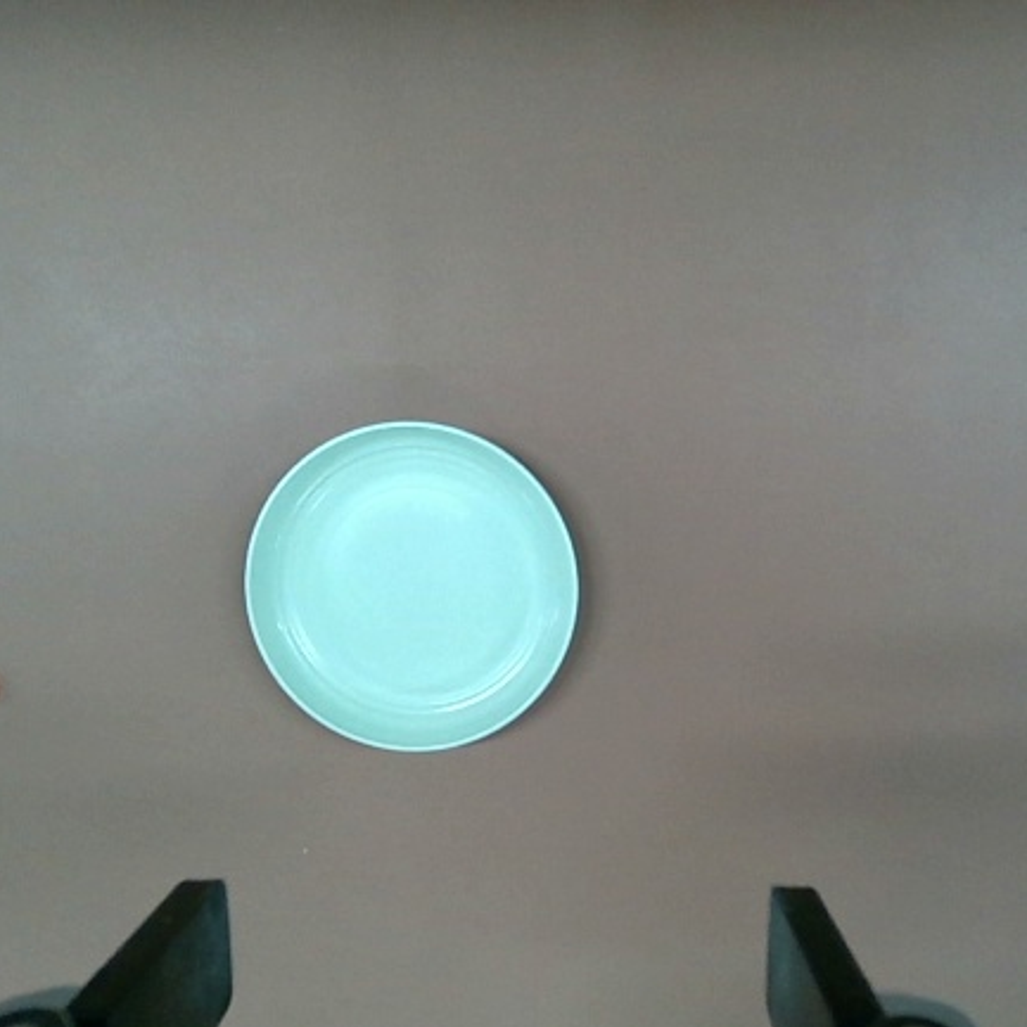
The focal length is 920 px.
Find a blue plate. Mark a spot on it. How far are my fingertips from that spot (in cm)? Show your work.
Where the fingertips would meet: at (507, 907), depth ≈ 16.4 cm
Blue plate: at (411, 563), depth ≈ 56.5 cm
Forward = object depth − fingertip depth = 56.5 − 16.4 = 40.1 cm
Right of the fingertips ≈ -8.5 cm
Down from the fingertips ≈ -6.6 cm
Distance = √(forward² + right² + down²) = √(40.1² + (-8.5)² + (-6.6)²) = 41.5 cm
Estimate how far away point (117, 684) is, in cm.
58.4
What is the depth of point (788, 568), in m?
0.565
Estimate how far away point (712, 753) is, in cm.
58.1
